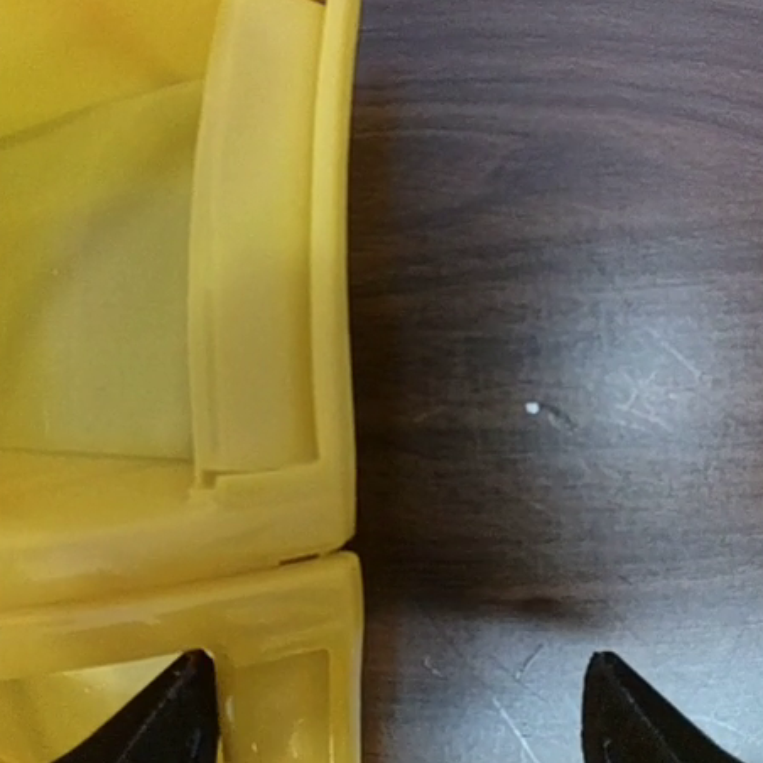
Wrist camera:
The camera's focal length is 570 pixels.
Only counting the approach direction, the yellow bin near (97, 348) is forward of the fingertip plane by 0.065 meters.
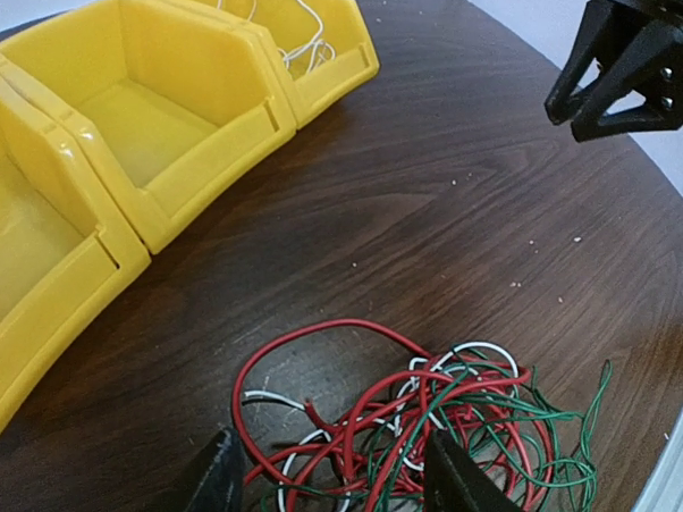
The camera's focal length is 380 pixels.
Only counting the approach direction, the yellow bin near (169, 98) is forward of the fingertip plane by 0.219 meters.
